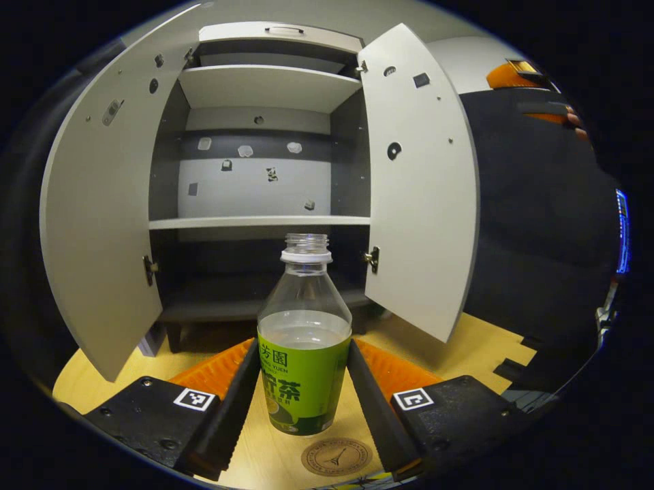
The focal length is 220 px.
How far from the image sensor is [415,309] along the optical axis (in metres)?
0.342

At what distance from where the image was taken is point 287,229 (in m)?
0.650

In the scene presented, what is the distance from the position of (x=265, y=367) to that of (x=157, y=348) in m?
0.453

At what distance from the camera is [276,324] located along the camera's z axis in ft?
0.375

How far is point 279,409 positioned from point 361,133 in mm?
623

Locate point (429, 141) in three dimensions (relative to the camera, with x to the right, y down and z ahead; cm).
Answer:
(17.0, -18.7, 28.8)

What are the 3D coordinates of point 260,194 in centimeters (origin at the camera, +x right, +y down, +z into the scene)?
(-20.3, -17.8, 63.6)

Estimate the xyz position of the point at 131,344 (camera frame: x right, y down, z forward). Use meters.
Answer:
(-0.263, 0.156, 0.175)

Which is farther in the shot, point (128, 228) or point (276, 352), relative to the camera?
point (128, 228)

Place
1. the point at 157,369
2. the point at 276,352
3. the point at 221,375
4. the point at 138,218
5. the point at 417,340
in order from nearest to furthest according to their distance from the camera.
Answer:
the point at 221,375
the point at 276,352
the point at 138,218
the point at 157,369
the point at 417,340

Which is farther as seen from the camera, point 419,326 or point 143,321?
point 419,326

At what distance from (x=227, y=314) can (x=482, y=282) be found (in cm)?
100.5

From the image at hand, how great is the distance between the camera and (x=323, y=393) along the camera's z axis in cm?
11.3

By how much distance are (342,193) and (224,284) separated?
449mm

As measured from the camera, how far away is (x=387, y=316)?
617 mm

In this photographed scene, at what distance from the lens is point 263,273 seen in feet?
2.068

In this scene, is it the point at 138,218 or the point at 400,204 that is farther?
the point at 400,204

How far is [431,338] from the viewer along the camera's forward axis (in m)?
0.490

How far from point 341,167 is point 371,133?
207 millimetres

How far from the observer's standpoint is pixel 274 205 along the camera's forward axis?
66.1 centimetres

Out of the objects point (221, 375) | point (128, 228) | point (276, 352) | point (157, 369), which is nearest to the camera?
point (221, 375)

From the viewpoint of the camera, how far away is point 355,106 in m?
0.506

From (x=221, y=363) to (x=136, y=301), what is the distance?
0.261 meters
